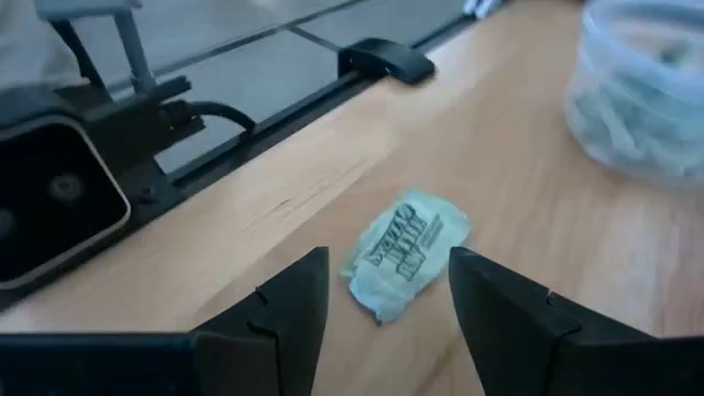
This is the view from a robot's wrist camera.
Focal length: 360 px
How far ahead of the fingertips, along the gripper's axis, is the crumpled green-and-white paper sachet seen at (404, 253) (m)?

Along the gripper's pointing direction, the crumpled green-and-white paper sachet seen at (404, 253) lies ahead of the fingertips by 0.017 meters.

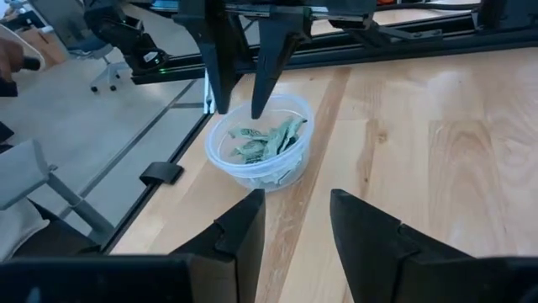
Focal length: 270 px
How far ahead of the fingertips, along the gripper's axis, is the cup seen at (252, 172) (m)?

Along the gripper's pointing direction, the cup seen at (252, 172) lies ahead of the fingertips by 0.113 meters.

